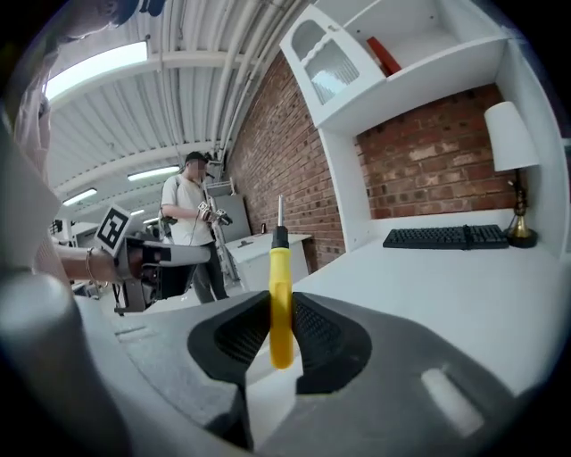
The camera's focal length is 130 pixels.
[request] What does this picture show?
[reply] A gripper holds a yellow-handled screwdriver upright near a white desk, with a person standing in the background.
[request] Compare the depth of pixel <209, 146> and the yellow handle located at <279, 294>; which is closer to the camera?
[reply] the yellow handle located at <279, 294>
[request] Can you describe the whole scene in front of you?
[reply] My gripper is holding a screwdriver with a yellow handle beside a white desk that has a black keyboard and a lamp with a white shade on it. A brick wall runs behind the desk, with white shelving and a cabinet above. To the left, a person in a light top and dark trousers stands in a room with a white ceiling and bright strip lights.
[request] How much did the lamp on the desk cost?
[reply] I can't tell from a photo.
